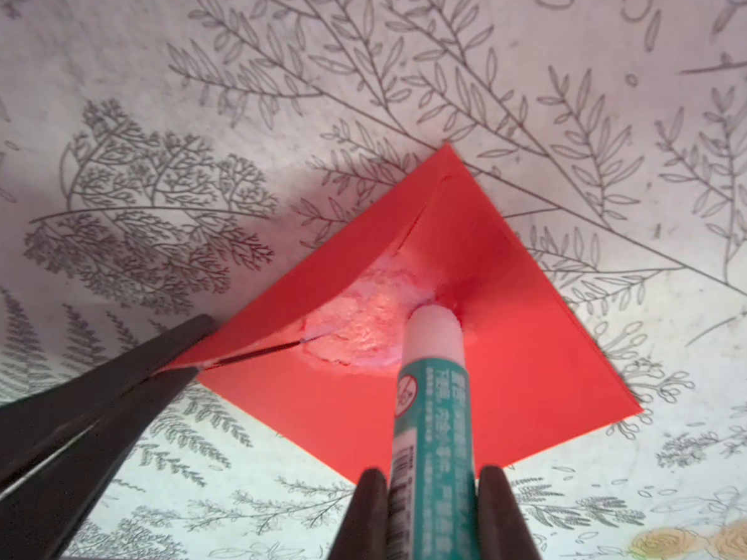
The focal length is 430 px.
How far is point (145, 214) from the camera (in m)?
0.118
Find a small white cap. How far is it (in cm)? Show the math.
Pixel: (431, 331)
Opposite edges: (404, 334), (462, 336)
Apparent size = sqrt((462 - 404)^2 + (336 - 334)^2) = 58 px
Actual size: about 1.5 cm
Distance = focal length * actual size / apparent size = 430 * 1.5 / 58 = 11.1 cm
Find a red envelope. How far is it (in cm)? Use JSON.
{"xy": [548, 392], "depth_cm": 14.5}
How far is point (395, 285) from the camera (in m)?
0.118
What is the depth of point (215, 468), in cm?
18.1
